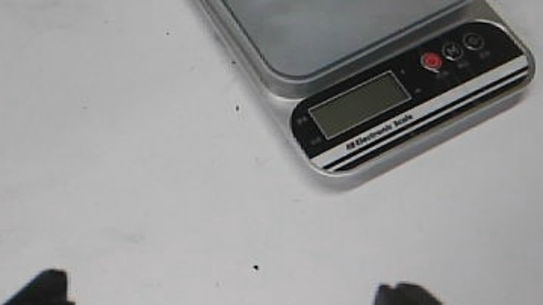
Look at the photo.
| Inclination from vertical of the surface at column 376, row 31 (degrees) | 83° |
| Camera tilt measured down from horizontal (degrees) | 62° |
